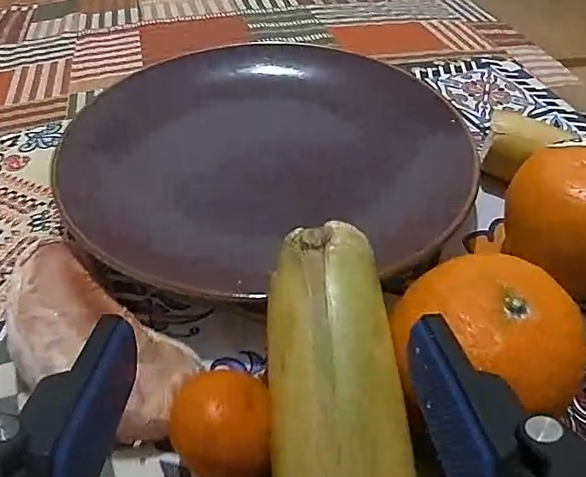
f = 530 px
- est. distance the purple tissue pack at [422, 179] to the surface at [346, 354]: not found
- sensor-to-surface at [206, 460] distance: 130 millimetres
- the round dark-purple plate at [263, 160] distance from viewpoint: 248 millimetres
